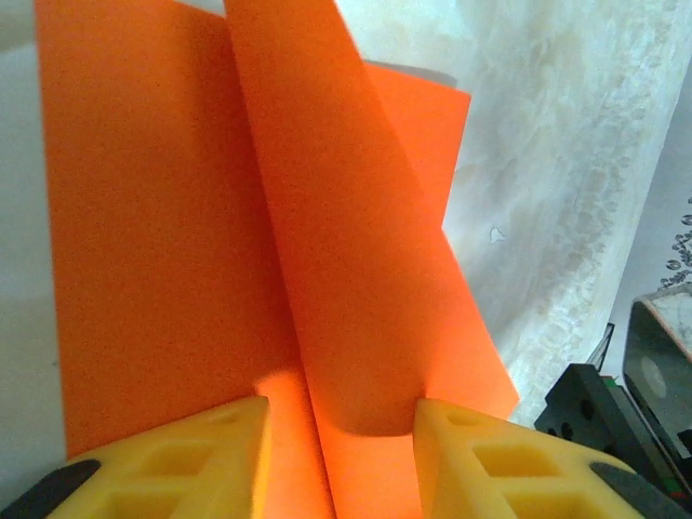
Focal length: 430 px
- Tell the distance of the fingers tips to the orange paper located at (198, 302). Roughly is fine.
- About 4 cm.
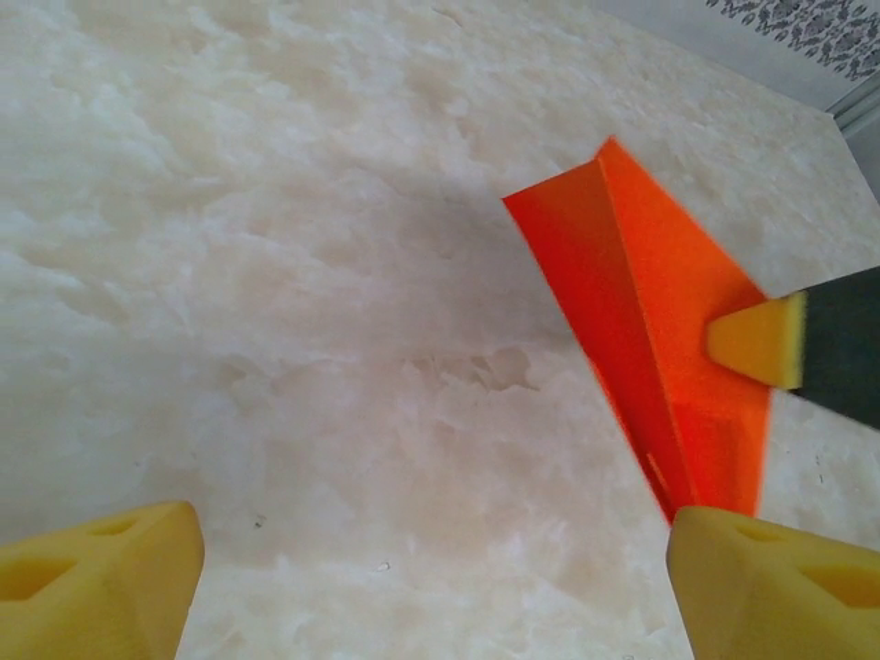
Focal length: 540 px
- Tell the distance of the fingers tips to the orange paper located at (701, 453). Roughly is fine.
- About 14 cm.
